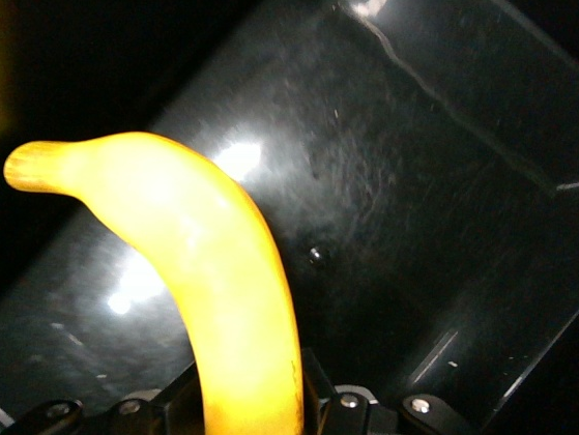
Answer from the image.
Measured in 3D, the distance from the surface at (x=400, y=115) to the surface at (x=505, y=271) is 9 cm.
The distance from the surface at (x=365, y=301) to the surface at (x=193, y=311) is 10 cm.
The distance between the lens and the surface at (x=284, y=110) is 19 cm.
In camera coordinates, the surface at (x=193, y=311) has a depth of 10 cm.
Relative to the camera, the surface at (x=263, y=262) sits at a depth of 11 cm.
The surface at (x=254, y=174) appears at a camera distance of 19 cm.
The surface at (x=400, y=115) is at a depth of 19 cm.
